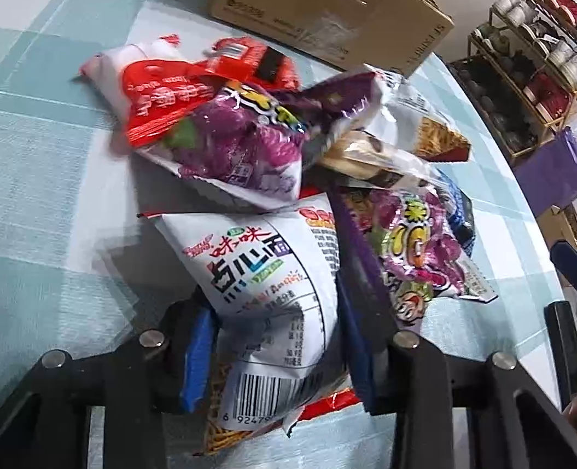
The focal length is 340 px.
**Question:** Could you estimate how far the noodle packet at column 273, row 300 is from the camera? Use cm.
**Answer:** Looks like 10.2cm.

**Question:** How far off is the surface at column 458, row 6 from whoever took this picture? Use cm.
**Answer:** About 201.2cm from the camera.

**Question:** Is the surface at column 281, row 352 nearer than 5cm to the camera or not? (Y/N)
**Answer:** N

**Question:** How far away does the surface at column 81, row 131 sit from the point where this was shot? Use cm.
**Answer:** Approximately 15.0cm.

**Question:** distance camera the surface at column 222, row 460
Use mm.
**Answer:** Somewhere near 121mm.

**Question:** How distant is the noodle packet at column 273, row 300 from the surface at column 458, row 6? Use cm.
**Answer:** approx 298.6cm

